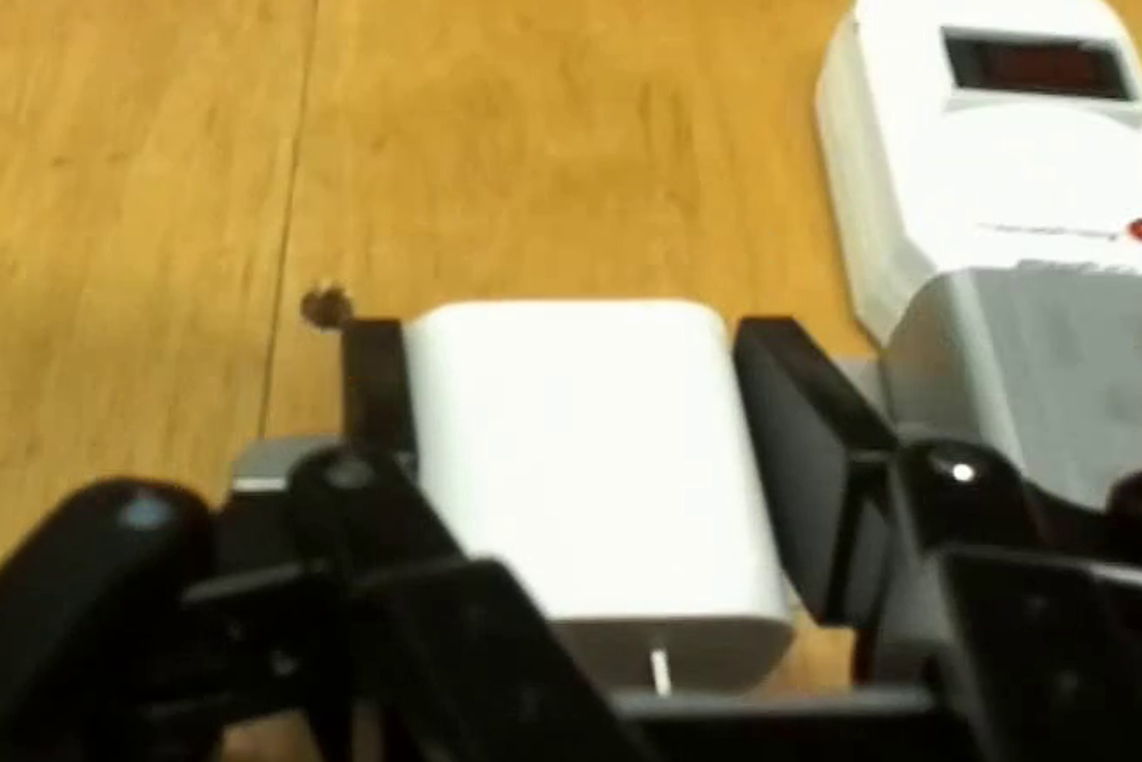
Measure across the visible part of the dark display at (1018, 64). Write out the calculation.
Real size: about 3.0 cm
Edges: (950, 59), (1123, 72)
Apparent size = sqrt((1123 - 950)^2 + (72 - 59)^2) = 173 px
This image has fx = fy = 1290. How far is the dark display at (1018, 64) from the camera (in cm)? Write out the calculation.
Depth = focal length * real size / apparent size = 1290 * 3.0 / 173 = 22.4 cm
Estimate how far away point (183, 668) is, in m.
0.12
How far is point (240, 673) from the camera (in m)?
0.12
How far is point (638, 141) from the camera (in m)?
0.25
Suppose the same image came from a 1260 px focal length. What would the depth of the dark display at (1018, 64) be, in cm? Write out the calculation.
Depth = focal length * real size / apparent size = 1260 * 3.0 / 173 = 21.8 cm
